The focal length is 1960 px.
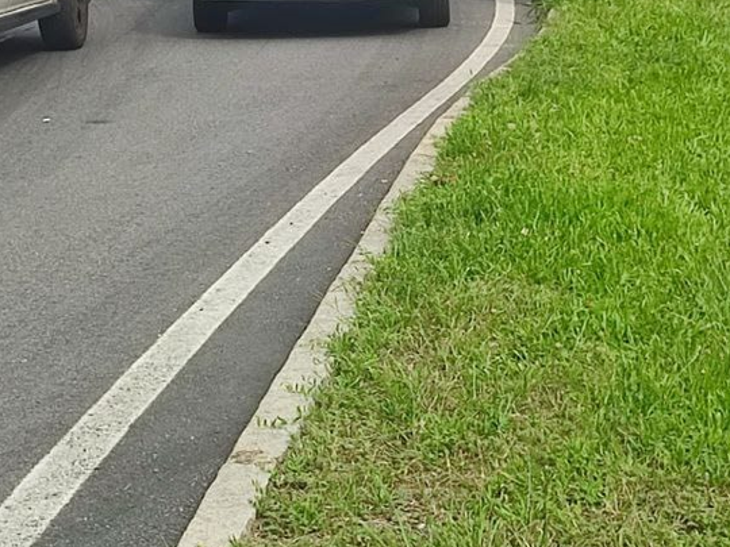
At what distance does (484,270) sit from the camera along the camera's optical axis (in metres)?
6.30

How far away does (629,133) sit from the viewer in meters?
8.45

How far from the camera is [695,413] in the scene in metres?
4.77

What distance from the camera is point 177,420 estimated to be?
5321 millimetres

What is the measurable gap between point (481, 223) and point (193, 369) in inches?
60.3

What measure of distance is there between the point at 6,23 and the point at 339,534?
27.8 ft

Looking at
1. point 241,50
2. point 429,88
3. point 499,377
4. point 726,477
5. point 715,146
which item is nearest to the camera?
point 726,477

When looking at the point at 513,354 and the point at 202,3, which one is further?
the point at 202,3

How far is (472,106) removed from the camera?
9479 millimetres

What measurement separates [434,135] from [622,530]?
16.4ft

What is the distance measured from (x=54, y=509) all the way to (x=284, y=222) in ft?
10.5

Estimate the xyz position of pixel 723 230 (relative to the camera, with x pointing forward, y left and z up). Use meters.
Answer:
(6.65, -1.22, 0.15)

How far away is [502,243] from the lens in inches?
259

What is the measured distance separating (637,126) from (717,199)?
4.97 feet

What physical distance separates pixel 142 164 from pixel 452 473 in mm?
4886

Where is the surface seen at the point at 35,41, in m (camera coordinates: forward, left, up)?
(14.30, 2.41, 1.70)

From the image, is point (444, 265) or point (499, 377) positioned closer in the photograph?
point (499, 377)

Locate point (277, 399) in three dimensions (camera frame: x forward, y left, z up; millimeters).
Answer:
(5195, 231, -333)

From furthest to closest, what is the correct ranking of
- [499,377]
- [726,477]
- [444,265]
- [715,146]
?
[715,146] > [444,265] > [499,377] > [726,477]

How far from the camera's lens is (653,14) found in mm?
12255

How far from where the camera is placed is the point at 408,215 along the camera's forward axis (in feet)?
23.5

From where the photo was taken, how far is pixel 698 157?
789 centimetres

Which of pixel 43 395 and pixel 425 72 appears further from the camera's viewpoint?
pixel 425 72
